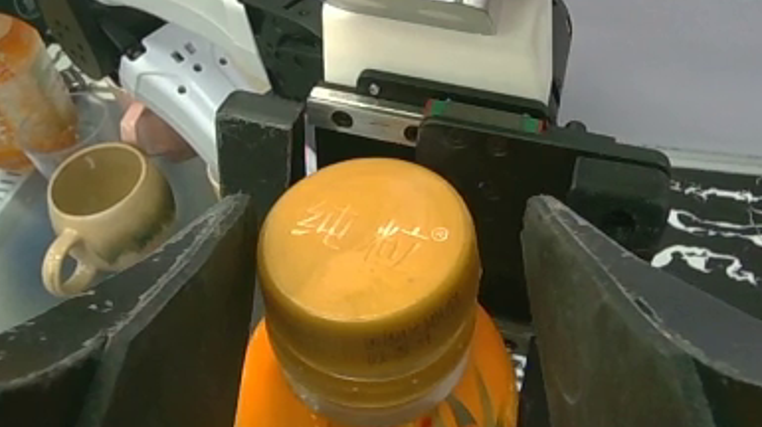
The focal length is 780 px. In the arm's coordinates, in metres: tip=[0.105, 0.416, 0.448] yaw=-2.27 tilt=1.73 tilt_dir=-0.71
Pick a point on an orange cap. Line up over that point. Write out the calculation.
Orange cap: at (369, 263)
Where the gripper would land: (382, 209)
Offset right in the image: about -0.002 m
Offset up in the image: about -0.018 m
Image right, in the arm's axes = (cos(yaw), sin(yaw)) = (cos(-2.27), sin(-2.27)) = (-0.644, -0.765)
Image up, in the arm's axes = (-sin(yaw), cos(yaw)) = (0.765, -0.644)
Move = offset right * image right + offset up * image up = -0.002 * (-0.644, -0.765) + (-0.018) * (0.765, -0.644) = (-0.012, 0.013) m
Target = tip + move = (0.105, 0.416) + (-0.012, 0.013) = (0.093, 0.429) m
Length of the move = sqrt((-0.012)^2 + 0.013^2) = 0.018 m
Already lined up (within 0.02 m)? 0.018 < 0.02, so yes
